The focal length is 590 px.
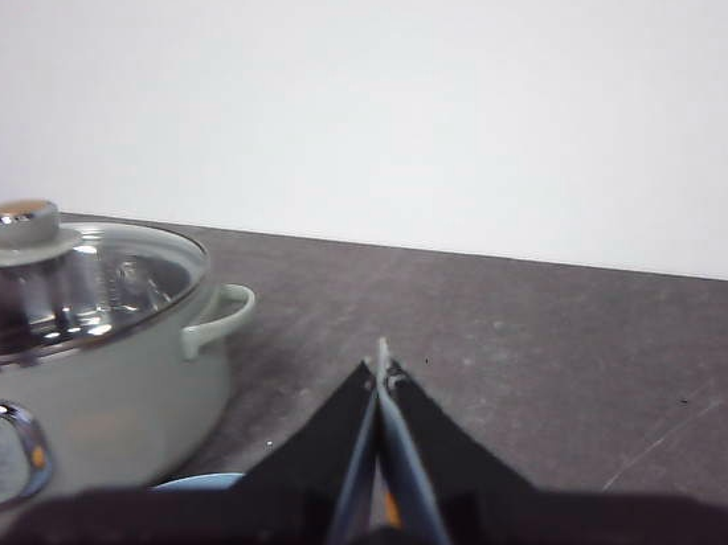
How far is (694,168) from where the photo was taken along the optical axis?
0.701 meters

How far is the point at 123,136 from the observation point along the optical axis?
935 mm

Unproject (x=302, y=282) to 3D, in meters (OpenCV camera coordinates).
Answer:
(-0.078, 0.013, 0.760)

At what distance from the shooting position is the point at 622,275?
2.477ft

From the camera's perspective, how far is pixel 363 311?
68.4cm

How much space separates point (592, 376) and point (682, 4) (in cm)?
42.1

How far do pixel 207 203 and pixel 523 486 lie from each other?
2.989ft

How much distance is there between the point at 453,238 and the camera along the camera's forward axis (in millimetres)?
840

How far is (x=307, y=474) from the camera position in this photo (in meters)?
0.083

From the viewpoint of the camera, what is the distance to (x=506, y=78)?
729mm

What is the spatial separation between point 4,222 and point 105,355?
12.4 centimetres

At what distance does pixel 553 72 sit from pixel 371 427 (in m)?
0.693

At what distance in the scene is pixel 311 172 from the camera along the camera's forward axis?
86.6 cm

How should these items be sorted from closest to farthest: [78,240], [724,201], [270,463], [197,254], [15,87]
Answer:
[270,463], [78,240], [197,254], [724,201], [15,87]

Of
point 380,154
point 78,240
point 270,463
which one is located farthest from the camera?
point 380,154

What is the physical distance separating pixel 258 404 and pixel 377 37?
489mm

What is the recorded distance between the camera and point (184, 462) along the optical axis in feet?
1.421

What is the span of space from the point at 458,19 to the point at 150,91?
464mm

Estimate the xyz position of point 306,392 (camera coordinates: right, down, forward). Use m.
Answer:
(-0.052, 0.108, 0.541)

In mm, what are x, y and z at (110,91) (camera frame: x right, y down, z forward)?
(-381, -272, 907)

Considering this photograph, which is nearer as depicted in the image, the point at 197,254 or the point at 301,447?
the point at 301,447

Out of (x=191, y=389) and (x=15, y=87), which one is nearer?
(x=191, y=389)
